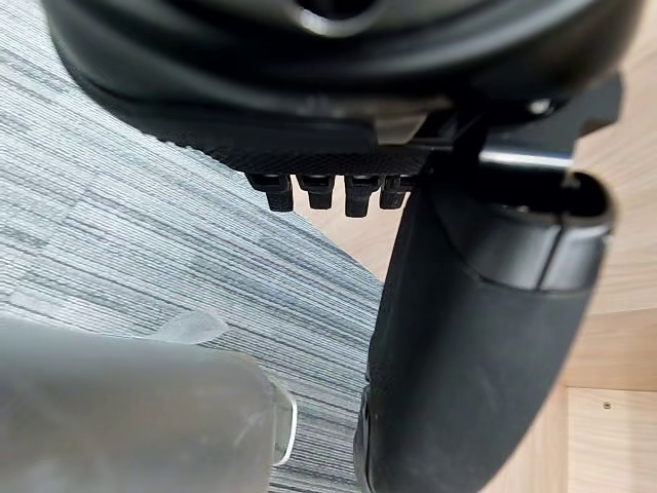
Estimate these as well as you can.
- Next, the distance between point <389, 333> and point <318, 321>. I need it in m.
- 0.466 metres
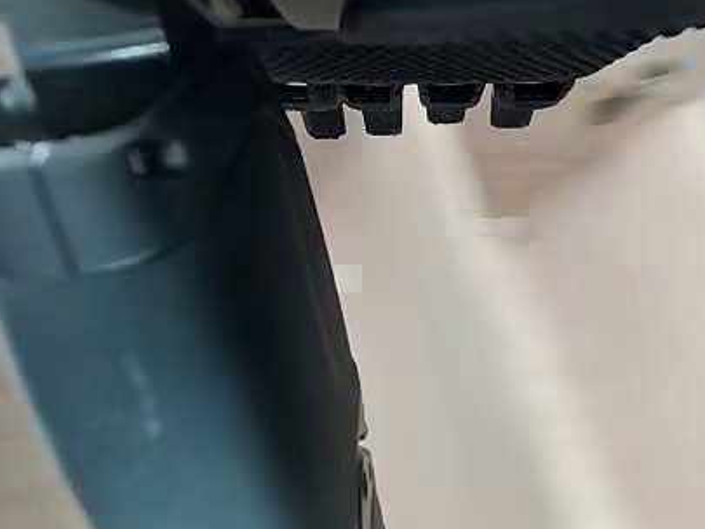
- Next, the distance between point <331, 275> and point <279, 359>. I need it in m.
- 0.019 metres
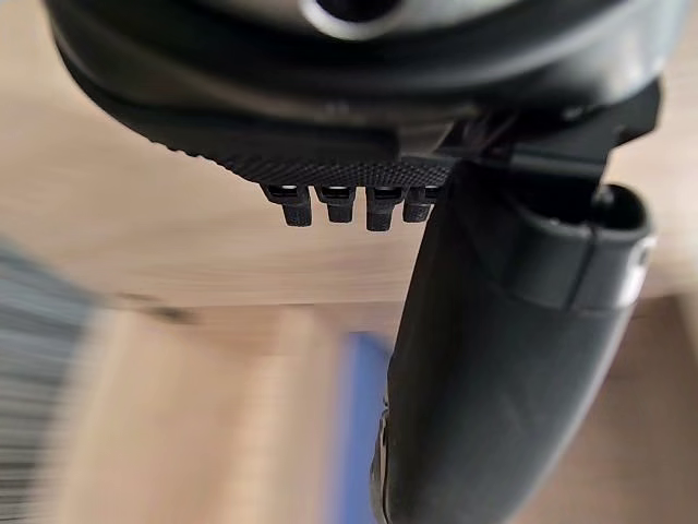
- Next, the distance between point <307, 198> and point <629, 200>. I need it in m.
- 0.106 metres
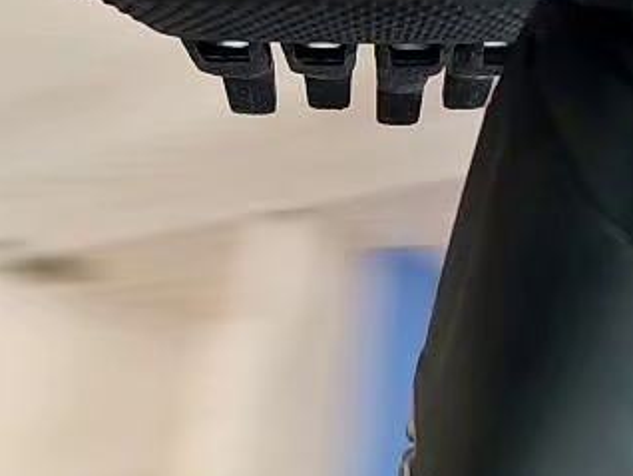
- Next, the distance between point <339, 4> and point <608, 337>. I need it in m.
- 0.046 metres
